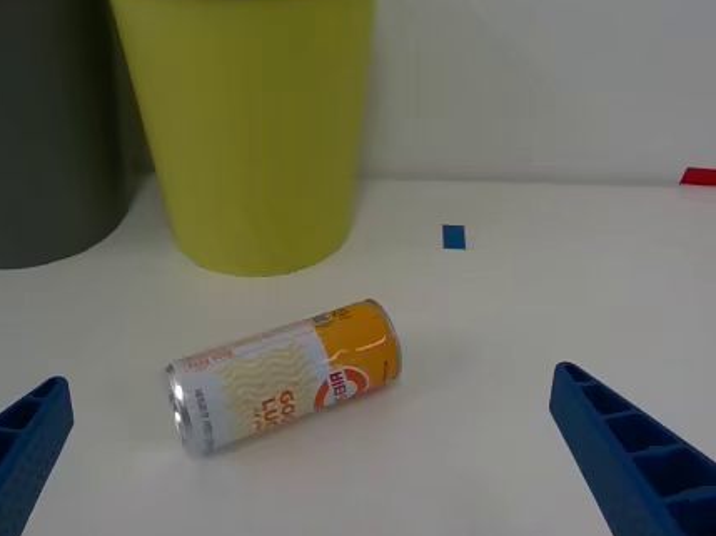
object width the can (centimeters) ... 5
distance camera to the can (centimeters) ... 37
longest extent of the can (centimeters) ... 13
